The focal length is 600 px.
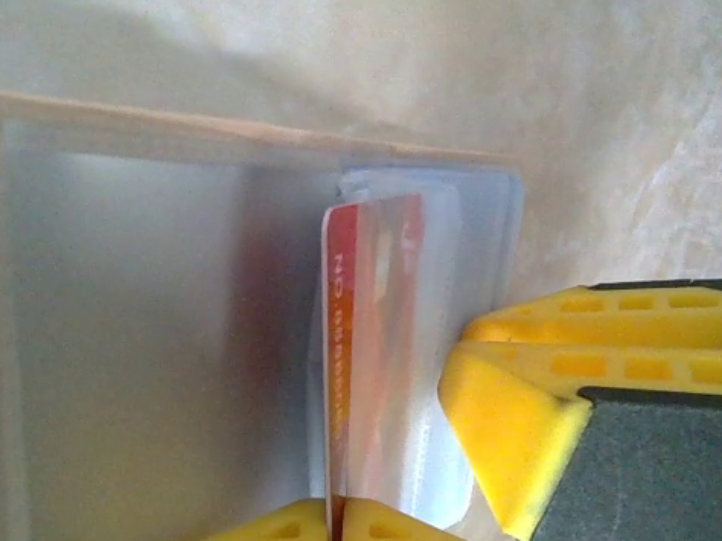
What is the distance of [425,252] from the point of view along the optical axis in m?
0.136

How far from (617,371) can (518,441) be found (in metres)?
0.022

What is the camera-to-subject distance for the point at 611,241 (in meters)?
0.232

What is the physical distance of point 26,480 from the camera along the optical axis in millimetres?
73

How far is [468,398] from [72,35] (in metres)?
0.096

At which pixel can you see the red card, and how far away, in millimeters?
(367, 322), 118 millimeters

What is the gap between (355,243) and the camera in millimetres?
107

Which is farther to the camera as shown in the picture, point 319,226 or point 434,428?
point 434,428

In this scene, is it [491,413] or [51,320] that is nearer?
[51,320]

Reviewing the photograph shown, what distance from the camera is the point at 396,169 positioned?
127 mm

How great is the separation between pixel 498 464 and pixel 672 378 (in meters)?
0.035

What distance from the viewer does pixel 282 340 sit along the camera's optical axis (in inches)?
4.08

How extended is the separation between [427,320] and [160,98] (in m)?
0.079

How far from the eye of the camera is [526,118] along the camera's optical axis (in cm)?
16.5

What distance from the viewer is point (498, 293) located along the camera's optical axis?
0.171 meters

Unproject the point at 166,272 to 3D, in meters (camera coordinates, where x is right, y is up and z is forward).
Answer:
(-0.028, 0.000, 0.084)

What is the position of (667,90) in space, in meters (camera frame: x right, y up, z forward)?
(0.119, 0.069, 0.242)
